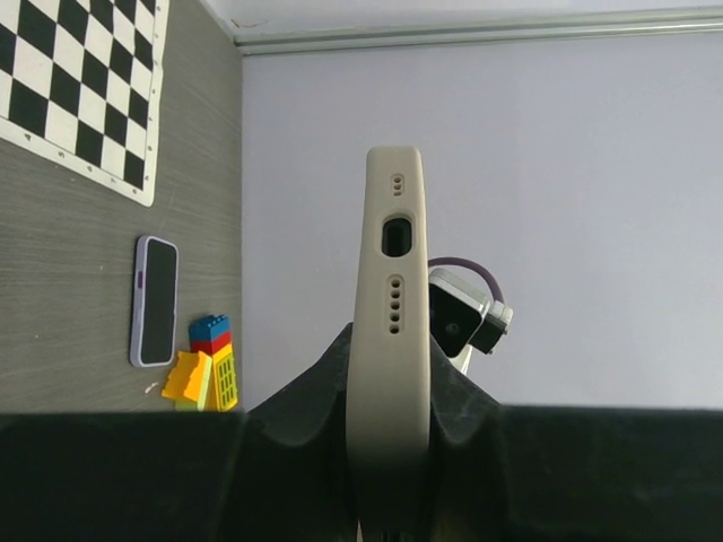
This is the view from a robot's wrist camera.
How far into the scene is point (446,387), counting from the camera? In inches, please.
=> approximately 3.6 in
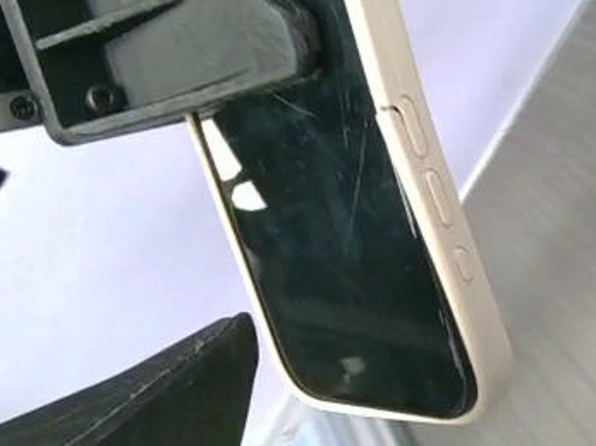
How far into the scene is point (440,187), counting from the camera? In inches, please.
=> approximately 5.5 in
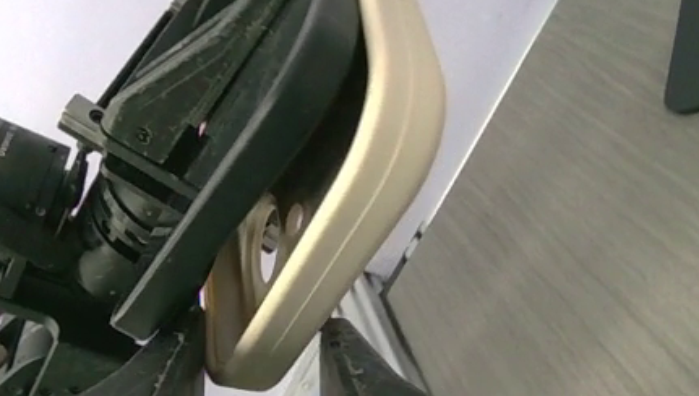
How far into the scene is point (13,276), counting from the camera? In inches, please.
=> approximately 11.0 in
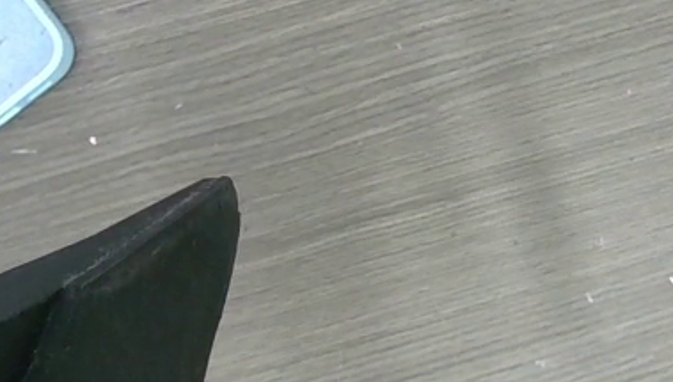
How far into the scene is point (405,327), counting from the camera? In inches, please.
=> approximately 12.3 in
